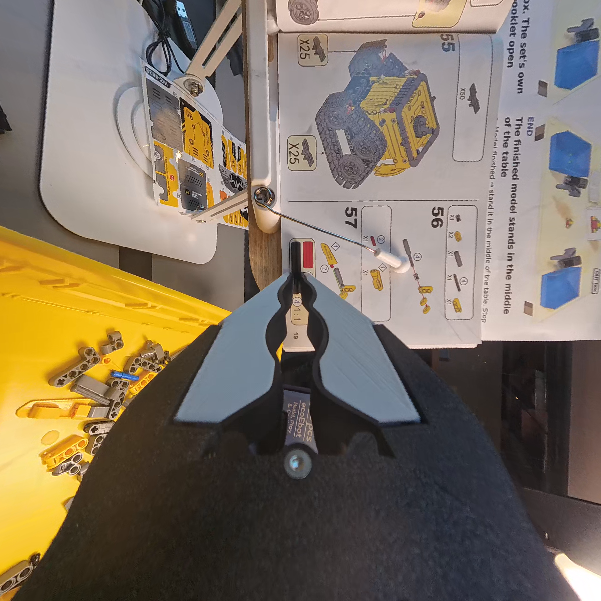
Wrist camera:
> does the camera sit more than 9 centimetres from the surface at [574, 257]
Yes.
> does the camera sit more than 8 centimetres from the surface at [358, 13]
Yes.
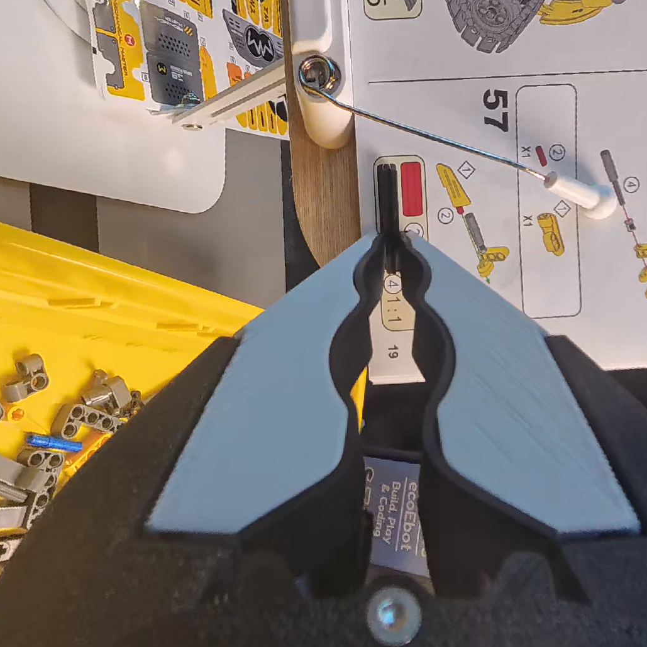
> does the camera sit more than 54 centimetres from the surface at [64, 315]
No.
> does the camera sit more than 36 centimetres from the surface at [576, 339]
No.
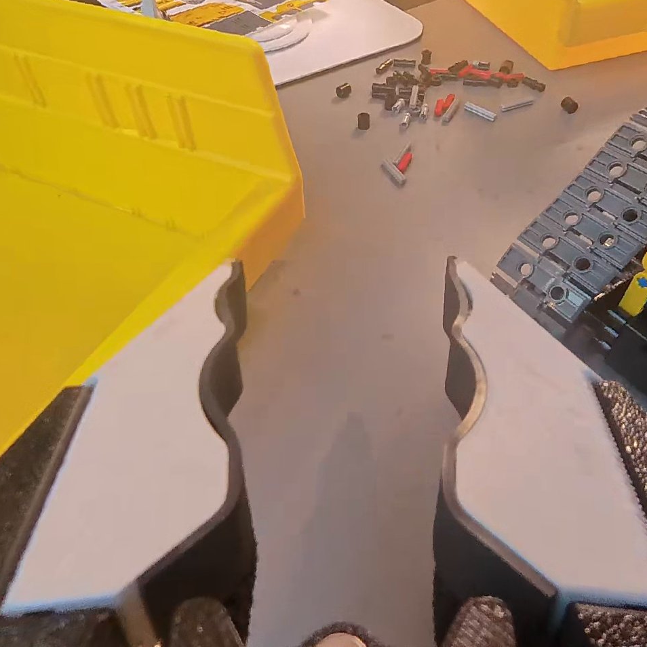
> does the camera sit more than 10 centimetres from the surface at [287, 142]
Yes.
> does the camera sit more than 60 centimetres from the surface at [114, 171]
No.
